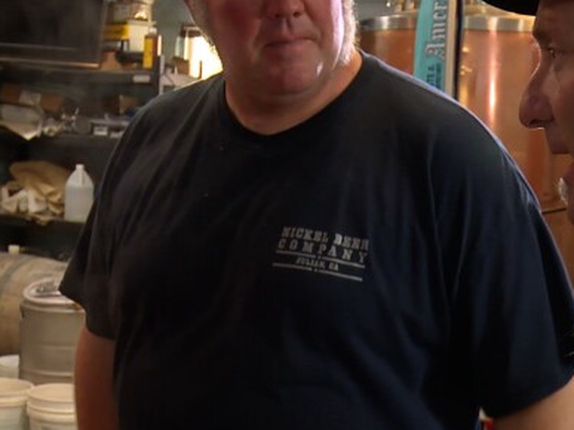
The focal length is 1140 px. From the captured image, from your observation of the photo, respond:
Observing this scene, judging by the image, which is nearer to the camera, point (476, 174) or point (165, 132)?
point (476, 174)

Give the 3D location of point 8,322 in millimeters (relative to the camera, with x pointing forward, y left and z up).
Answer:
(6321, 1561, -602)

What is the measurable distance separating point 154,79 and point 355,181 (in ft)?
18.0

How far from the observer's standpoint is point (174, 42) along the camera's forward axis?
7.53 meters

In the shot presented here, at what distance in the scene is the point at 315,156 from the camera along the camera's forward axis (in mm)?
1614

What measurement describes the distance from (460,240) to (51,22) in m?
5.77

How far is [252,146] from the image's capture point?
166 centimetres

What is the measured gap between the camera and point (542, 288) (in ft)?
5.18

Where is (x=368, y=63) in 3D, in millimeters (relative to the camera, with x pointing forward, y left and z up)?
(1692, -121, 227)

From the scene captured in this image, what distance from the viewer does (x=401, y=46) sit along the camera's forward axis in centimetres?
525

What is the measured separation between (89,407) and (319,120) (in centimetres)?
67

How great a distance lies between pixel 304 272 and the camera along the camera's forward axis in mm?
1559

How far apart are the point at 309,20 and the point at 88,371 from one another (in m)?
0.73

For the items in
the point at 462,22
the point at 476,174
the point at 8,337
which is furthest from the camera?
the point at 8,337

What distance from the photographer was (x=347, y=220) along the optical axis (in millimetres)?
1567

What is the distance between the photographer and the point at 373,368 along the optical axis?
5.06 feet

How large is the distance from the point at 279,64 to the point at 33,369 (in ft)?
13.8

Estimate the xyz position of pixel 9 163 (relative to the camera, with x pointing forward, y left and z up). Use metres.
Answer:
(7.86, 1.94, 0.36)

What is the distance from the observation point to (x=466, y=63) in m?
5.00

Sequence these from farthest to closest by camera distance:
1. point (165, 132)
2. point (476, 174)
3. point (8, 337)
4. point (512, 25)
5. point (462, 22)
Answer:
point (8, 337) > point (512, 25) > point (462, 22) > point (165, 132) > point (476, 174)

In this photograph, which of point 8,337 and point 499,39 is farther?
point 8,337

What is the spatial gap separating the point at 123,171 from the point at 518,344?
721 mm

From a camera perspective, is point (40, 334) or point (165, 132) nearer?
point (165, 132)
